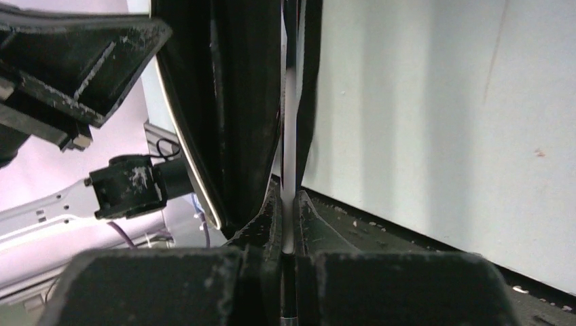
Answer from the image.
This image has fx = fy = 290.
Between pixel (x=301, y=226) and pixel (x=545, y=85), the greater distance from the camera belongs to pixel (x=545, y=85).
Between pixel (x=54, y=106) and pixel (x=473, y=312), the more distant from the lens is pixel (x=54, y=106).
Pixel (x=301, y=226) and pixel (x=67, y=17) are 195 millimeters apart.
